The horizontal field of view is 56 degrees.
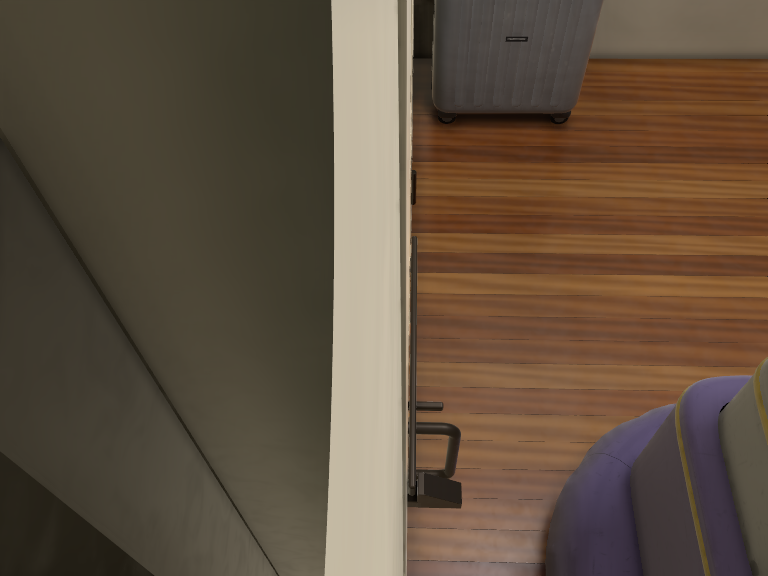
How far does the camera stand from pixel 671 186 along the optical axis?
176.9 centimetres

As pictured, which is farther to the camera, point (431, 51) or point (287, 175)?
point (431, 51)

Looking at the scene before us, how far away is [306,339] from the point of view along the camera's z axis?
32.3cm

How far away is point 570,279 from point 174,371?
4.509 feet

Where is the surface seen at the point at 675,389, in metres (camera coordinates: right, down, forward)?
(0.589, 0.205, 1.468)

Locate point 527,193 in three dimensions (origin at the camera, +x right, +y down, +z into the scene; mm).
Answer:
(349, -230, 1768)

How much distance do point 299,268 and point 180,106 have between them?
0.084 m

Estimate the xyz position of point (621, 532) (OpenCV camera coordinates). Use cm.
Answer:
(36.6, 37.6, 111.9)

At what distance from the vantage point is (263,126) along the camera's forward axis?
21.7 centimetres

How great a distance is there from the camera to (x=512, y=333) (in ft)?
5.086

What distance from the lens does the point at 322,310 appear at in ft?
0.991

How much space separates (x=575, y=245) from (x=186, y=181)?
60.08 inches

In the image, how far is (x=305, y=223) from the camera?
0.255 m

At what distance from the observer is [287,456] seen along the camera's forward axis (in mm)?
442

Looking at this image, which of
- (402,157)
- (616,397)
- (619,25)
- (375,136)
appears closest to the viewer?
(375,136)

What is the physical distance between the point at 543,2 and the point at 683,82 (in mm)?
621

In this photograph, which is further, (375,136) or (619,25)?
(619,25)

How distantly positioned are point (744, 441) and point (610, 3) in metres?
1.405

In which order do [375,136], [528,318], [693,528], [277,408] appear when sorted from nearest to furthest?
[375,136] < [277,408] < [693,528] < [528,318]

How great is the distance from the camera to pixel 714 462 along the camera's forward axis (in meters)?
0.895

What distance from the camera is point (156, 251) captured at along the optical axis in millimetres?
271

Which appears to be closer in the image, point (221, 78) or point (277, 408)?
point (221, 78)

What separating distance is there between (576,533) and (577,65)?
3.556 ft
